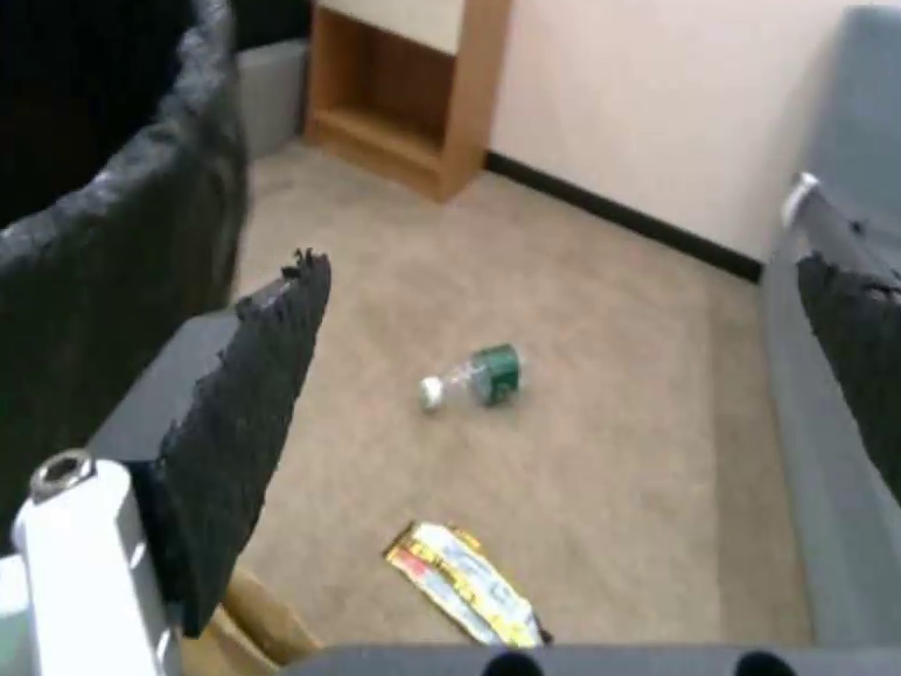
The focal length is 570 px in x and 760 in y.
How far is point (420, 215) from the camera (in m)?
1.342
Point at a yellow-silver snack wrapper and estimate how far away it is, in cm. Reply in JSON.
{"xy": [462, 582], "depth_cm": 61.7}
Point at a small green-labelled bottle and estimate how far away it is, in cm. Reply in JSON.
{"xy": [479, 378], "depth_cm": 84.5}
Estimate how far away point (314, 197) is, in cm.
126.8
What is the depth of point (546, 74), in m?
1.616
